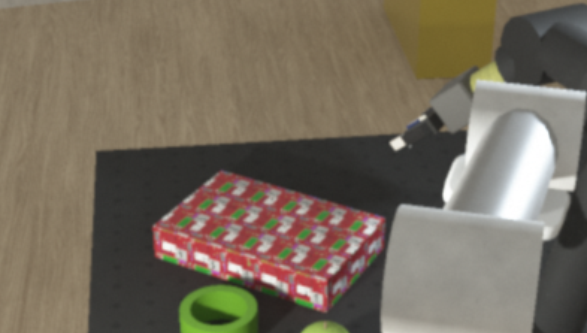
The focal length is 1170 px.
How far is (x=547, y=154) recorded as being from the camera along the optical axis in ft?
3.152

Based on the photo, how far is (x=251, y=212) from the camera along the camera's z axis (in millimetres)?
1782

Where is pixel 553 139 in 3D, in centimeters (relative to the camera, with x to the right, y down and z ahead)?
(22.3, -2.3, 99.6)

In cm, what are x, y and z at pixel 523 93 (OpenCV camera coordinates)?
(20.4, -6.5, 103.1)

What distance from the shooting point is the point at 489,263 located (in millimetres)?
742

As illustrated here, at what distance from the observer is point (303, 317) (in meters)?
1.650

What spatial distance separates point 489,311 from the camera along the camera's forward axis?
0.742m

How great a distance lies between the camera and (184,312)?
1.584 metres

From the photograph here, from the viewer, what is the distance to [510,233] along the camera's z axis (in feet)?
2.480

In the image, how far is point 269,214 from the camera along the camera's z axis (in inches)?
70.01

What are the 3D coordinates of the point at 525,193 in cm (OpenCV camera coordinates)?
(17.3, 2.0, 86.7)

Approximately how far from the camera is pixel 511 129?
96.9 cm
